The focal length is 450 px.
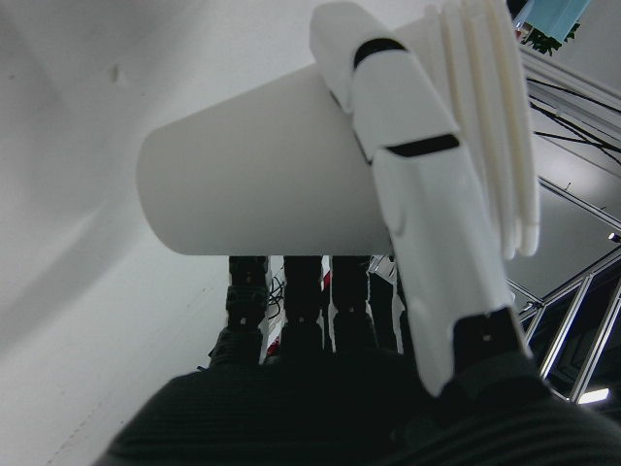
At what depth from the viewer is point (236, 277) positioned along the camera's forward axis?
173 mm

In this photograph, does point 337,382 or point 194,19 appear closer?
point 337,382

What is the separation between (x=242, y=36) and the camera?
0.237 m

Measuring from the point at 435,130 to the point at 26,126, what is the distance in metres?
0.151

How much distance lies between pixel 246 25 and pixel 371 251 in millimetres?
164

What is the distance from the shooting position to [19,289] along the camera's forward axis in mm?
203

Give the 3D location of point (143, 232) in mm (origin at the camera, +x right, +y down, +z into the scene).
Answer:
(-97, -2, 260)

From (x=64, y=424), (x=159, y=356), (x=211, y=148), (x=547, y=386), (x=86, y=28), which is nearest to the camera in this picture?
(x=547, y=386)

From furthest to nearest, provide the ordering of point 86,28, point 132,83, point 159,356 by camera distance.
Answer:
point 159,356
point 132,83
point 86,28

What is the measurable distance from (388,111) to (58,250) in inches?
7.41

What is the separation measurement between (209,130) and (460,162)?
8.2 centimetres

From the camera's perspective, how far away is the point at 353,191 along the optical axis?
4.48 inches

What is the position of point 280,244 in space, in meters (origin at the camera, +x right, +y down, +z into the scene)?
(-0.009, 0.002, 0.136)

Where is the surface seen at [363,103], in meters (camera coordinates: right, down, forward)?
(0.010, -0.025, 0.084)

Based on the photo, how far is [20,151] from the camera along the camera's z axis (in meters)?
0.165

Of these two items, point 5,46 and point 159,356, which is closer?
point 5,46

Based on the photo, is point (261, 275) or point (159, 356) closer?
point (261, 275)

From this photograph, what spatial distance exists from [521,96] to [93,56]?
0.496ft

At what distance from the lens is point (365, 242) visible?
0.126m

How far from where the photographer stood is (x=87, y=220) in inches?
8.50

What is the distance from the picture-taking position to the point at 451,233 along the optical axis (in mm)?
74

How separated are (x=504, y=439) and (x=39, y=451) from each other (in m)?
0.329

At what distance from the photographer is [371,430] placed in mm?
81
